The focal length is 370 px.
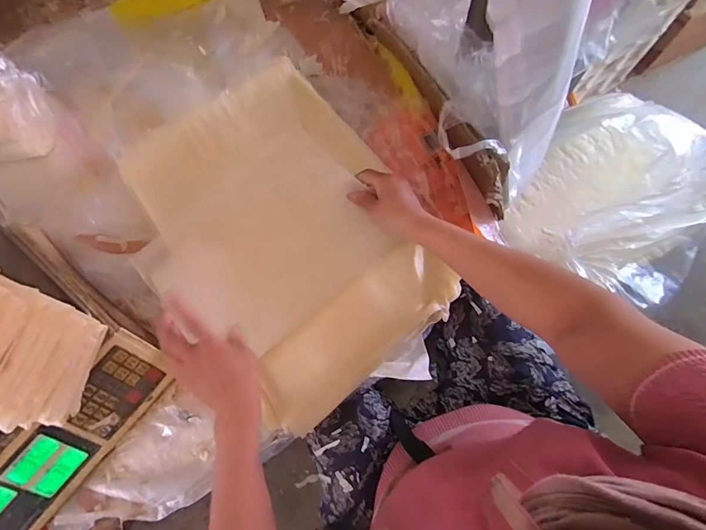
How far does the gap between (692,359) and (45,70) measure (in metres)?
1.00

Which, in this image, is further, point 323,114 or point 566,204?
point 566,204

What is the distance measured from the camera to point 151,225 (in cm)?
56.5

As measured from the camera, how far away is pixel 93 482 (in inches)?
19.01

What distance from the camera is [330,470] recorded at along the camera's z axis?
542mm

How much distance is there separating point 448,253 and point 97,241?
53.0 cm

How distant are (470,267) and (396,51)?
42.9 cm

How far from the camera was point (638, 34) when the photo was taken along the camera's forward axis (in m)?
1.05

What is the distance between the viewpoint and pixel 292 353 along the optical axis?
491mm

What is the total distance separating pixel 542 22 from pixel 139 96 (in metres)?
0.62

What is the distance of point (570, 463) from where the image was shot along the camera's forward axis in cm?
27.3

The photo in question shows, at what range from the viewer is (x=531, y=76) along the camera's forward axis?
1.386 feet

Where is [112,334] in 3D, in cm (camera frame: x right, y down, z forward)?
(-30.3, 8.7, 46.4)

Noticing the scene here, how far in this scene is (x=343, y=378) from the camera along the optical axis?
48.2 cm

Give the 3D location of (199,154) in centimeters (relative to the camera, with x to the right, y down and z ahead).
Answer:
(-24.8, -17.8, 59.2)

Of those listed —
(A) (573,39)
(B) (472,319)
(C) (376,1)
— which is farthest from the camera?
(C) (376,1)

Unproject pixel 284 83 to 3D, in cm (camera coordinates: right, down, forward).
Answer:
(-11.6, -30.8, 61.9)

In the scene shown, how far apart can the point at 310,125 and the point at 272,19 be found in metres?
0.30

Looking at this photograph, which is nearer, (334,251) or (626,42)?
(334,251)

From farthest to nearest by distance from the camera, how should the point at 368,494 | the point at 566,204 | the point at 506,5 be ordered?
the point at 566,204 → the point at 368,494 → the point at 506,5

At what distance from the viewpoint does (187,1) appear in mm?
718

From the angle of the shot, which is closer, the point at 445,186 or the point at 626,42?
the point at 445,186

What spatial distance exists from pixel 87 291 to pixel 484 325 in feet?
1.87
